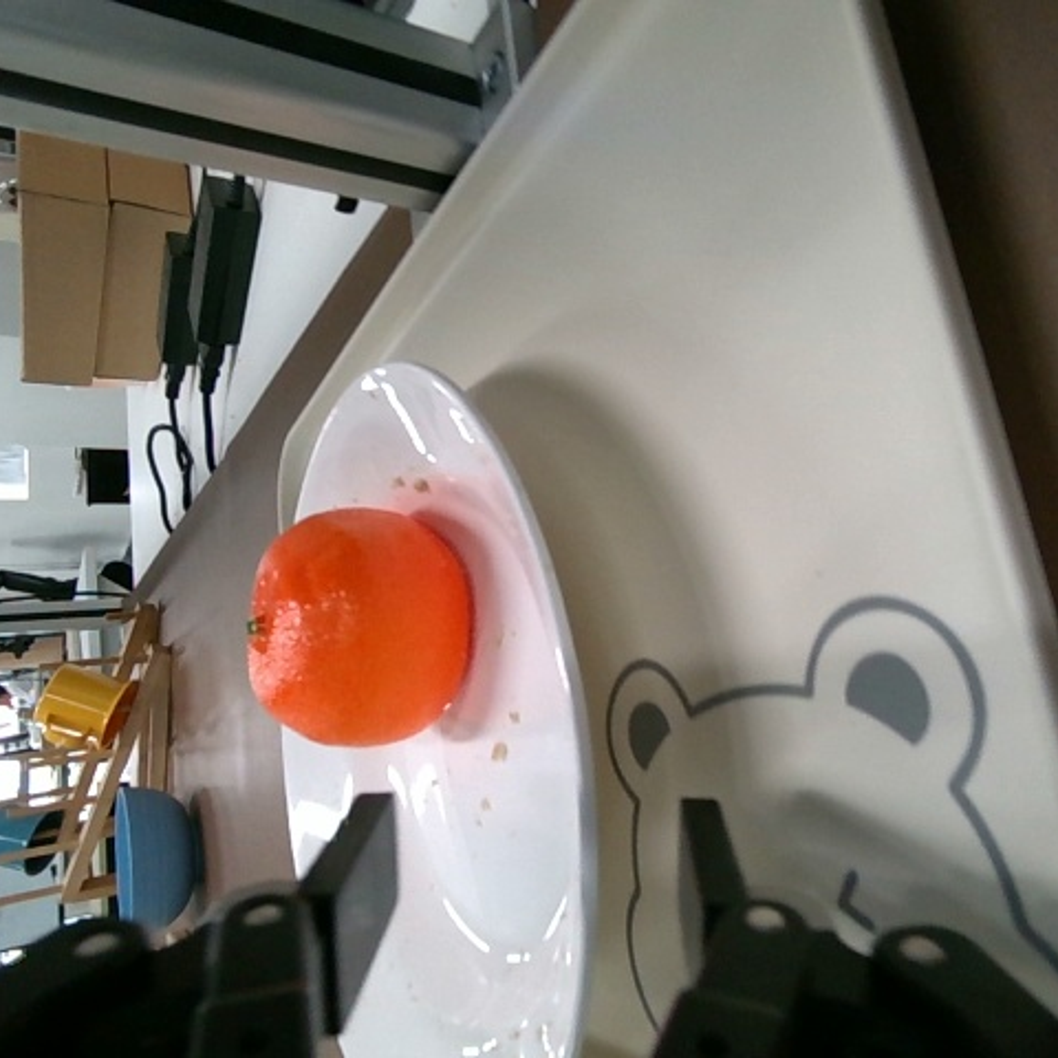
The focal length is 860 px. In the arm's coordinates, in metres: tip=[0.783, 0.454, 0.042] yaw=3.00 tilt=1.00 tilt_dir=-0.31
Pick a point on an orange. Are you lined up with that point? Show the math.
Orange: at (362, 600)
Spot straight below the gripper: (581, 833)
Offset right in the picture ~ -0.095 m
Offset up in the picture ~ 0.043 m
Picture right, in the arm's axes = (cos(yaw), sin(yaw)) = (cos(3.00), sin(3.00)) = (-0.990, 0.141)
Picture up, in the arm's axes = (-sin(yaw), cos(yaw)) = (-0.141, -0.990)
Move = offset right * picture right + offset up * picture up = -0.095 * (-0.990, 0.141) + 0.043 * (-0.141, -0.990) = (0.088, -0.056) m
Target = tip + move = (0.783, 0.454) + (0.088, -0.056) = (0.871, 0.398) m
Length of the move = sqrt(0.088**2 + (-0.056)**2) = 0.104 m
Lined up (within 0.02 m)? 0.104 >= 0.02, so no
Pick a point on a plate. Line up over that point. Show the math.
Plate: at (481, 964)
Spot straight below the gripper: (581, 833)
Offset right in the picture ~ -0.102 m
Offset up in the picture ~ -0.073 m
Picture right, in the arm's axes = (cos(yaw), sin(yaw)) = (cos(3.00), sin(3.00)) = (-0.990, 0.141)
Picture up, in the arm's axes = (-sin(yaw), cos(yaw)) = (-0.141, -0.990)
Move = offset right * picture right + offset up * picture up = -0.102 * (-0.990, 0.141) + (-0.073) * (-0.141, -0.990) = (0.111, 0.058) m
Target = tip + move = (0.783, 0.454) + (0.111, 0.058) = (0.894, 0.512) m
Length of the move = sqrt(0.111**2 + 0.058**2) = 0.125 m
Already lined up (within 0.02 m)? 0.125 >= 0.02, so no
